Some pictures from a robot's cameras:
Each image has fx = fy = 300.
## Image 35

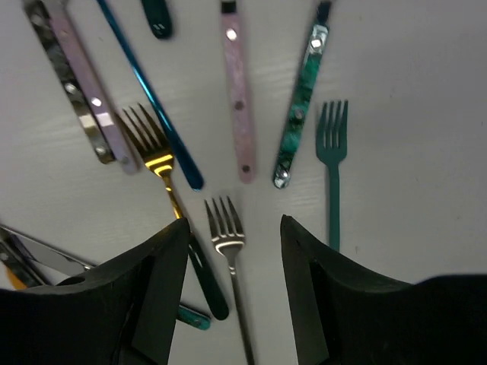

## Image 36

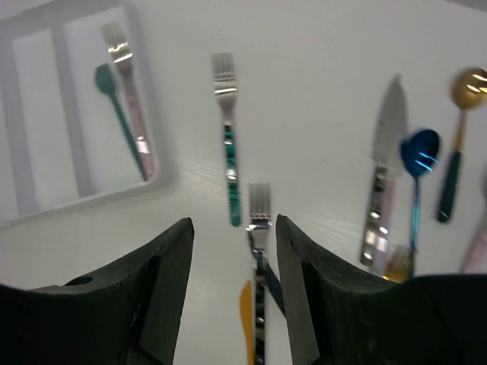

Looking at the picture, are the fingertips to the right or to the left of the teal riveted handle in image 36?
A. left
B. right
A
